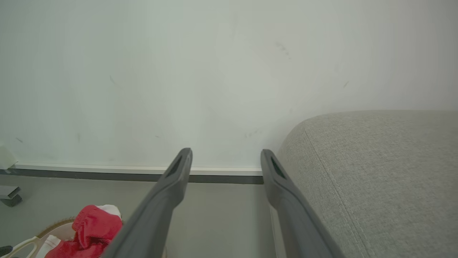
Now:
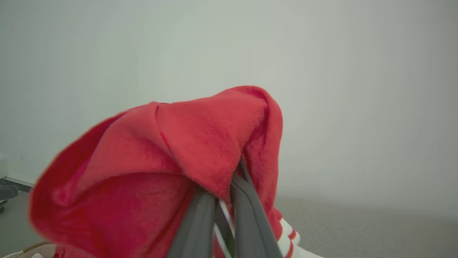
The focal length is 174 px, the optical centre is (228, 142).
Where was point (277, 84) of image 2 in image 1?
out of view
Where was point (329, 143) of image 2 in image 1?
[393, 20]
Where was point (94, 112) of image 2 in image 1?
[60, 43]
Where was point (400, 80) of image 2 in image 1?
out of view
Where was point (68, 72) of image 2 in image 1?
out of view
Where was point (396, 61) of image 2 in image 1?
out of view
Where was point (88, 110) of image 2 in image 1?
[52, 43]
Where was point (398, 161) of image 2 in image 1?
out of view
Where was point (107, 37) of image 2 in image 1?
out of view
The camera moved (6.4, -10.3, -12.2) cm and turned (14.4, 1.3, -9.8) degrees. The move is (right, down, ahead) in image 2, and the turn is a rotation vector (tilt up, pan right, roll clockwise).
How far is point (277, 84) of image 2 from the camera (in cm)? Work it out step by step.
Match in image 1: out of view, so can't triangulate
Depth by eye ≈ 47.4 cm
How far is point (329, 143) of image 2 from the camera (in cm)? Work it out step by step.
Match in image 1: (393, 20)
Lens distortion: too large to triangulate
Depth by eye ≈ 50.8 cm
